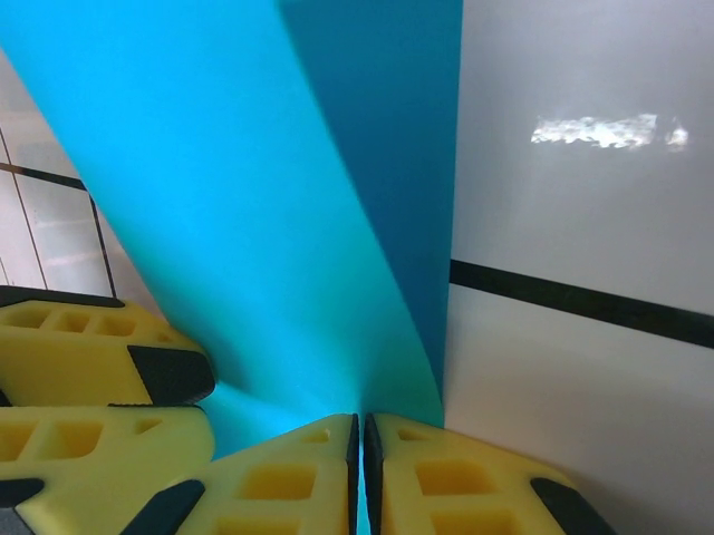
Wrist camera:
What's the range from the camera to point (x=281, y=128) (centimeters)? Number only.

7.2

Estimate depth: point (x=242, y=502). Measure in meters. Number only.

0.058

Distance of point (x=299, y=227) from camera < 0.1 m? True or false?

true

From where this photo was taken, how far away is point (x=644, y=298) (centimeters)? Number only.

5.3

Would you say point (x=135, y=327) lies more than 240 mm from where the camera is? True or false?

false

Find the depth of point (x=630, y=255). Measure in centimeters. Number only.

5.3

